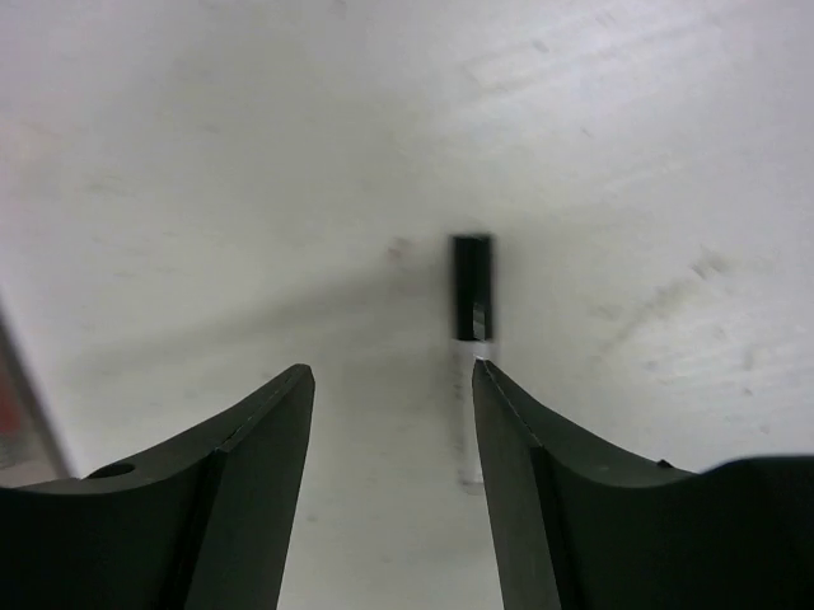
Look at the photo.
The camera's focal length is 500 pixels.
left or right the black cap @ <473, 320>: Right
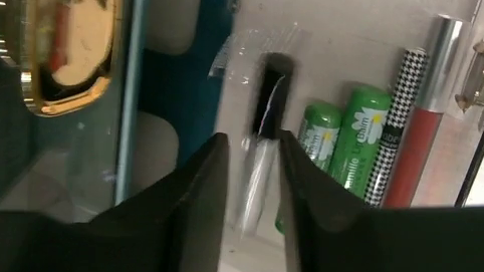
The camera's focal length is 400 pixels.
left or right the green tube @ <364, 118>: Right
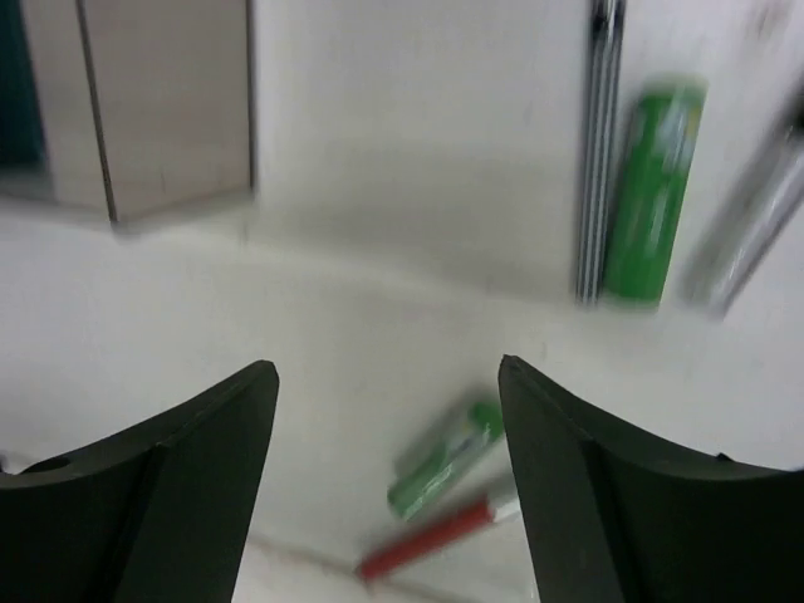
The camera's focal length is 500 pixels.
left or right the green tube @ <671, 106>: Right
